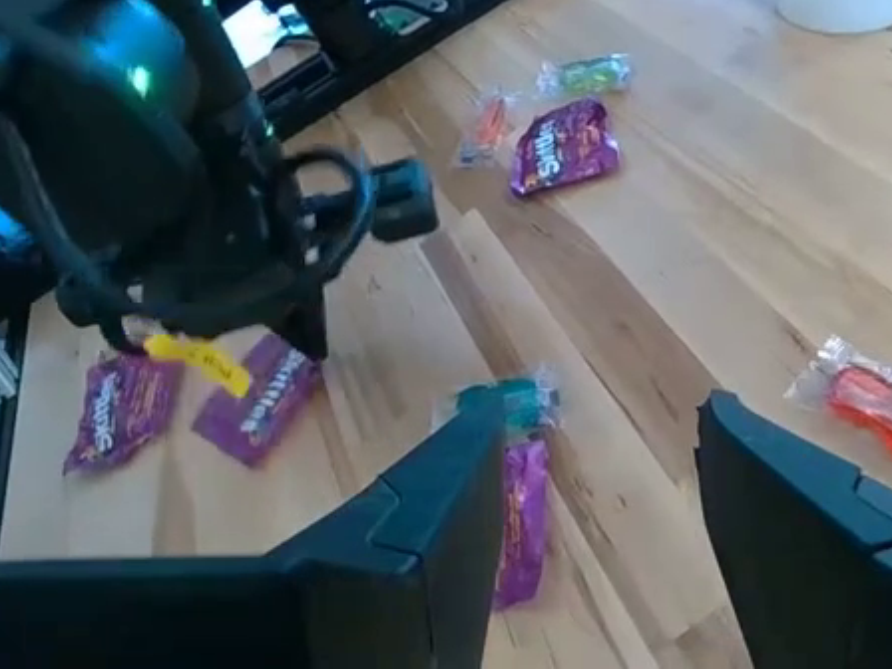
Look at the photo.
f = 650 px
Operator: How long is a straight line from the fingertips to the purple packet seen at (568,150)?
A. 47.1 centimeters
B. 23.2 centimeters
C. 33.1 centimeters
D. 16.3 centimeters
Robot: C
